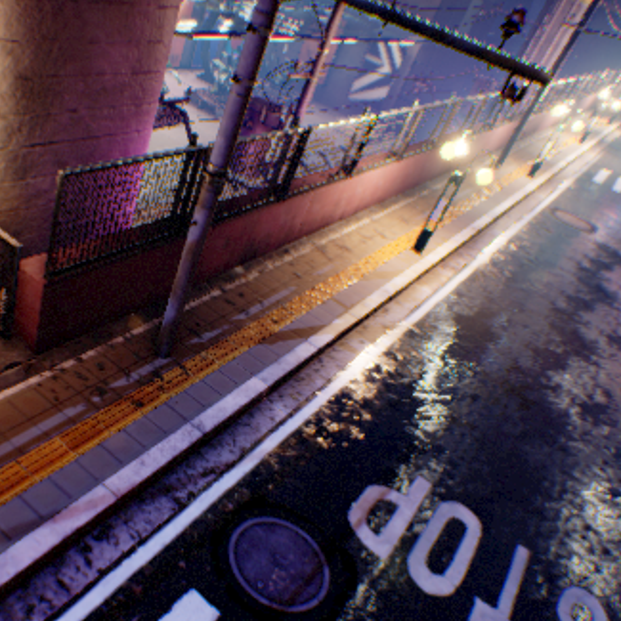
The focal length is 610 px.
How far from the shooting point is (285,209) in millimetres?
10349

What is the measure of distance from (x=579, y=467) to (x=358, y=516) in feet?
13.5

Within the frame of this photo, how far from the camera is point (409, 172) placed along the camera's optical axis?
1567 cm

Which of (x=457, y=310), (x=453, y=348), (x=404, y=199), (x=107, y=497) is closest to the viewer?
(x=107, y=497)

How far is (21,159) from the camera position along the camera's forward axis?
7.00m

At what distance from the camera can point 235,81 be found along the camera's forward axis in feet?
19.0

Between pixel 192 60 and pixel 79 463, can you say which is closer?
pixel 79 463

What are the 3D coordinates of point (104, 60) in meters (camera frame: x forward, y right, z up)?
(7.42, -2.54, 3.01)

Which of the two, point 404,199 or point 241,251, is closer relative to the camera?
point 241,251

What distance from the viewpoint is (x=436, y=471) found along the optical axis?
26.2 feet

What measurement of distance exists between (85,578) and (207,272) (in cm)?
515

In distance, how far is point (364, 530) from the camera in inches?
261

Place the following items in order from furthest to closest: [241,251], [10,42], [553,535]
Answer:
[241,251] > [553,535] > [10,42]

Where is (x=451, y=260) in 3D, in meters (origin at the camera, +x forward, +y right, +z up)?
(14.22, 2.88, 0.98)

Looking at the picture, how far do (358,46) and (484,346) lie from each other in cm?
4005

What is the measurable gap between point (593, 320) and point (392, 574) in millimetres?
9718

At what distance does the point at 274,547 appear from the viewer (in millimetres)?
5939

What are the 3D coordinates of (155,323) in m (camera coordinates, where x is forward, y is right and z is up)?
(7.88, -2.07, -0.19)

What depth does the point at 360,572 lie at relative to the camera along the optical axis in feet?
20.1

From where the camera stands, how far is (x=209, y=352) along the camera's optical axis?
25.7ft

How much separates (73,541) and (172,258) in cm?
404

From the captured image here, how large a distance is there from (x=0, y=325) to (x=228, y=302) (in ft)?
11.3

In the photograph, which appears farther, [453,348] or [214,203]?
[453,348]
